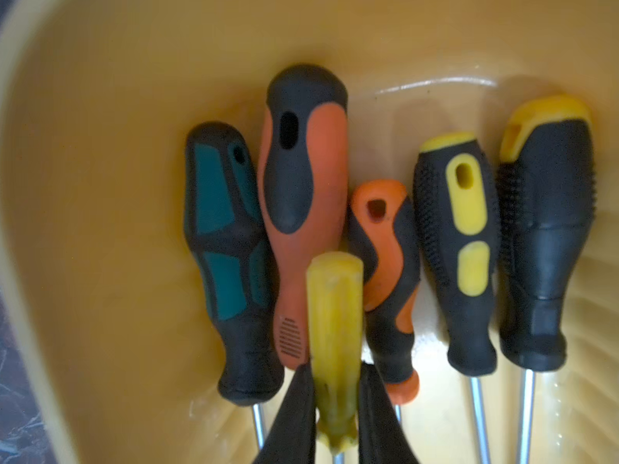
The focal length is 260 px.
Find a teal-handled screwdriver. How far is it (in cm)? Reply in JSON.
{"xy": [223, 223], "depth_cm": 8.5}
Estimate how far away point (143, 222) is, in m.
0.083
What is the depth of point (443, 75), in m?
0.097
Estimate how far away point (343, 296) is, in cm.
7.0
